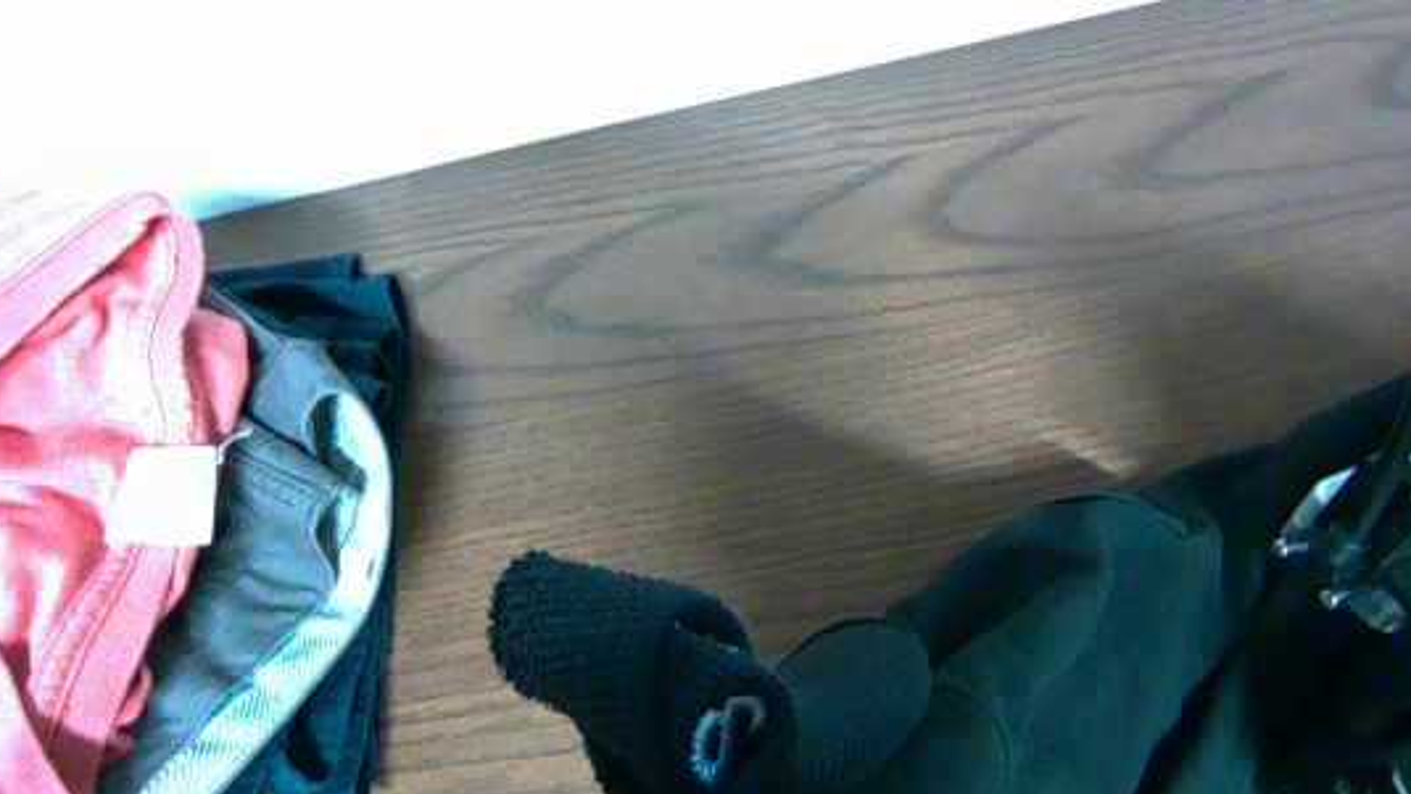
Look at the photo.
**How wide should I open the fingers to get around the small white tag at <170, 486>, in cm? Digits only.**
3.3

